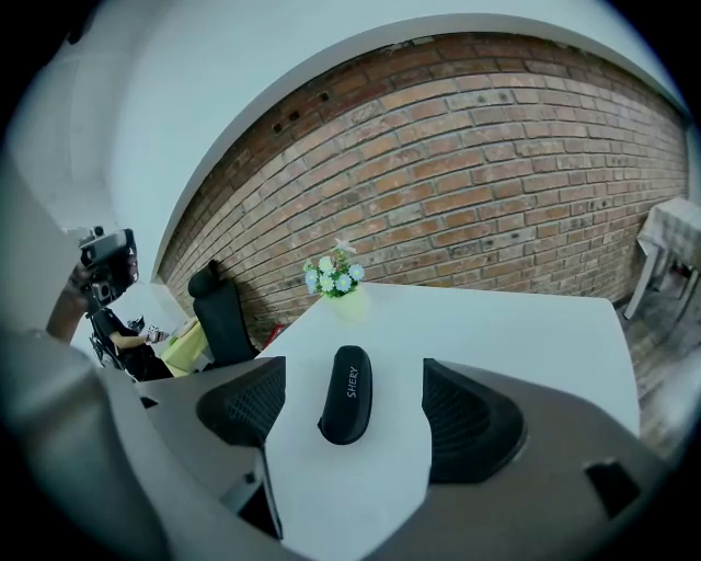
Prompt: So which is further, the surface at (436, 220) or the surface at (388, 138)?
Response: I think the surface at (436, 220).

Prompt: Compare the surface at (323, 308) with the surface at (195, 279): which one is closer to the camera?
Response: The surface at (323, 308) is closer to the camera.

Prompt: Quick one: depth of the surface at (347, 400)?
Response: Its depth is about 197 mm.

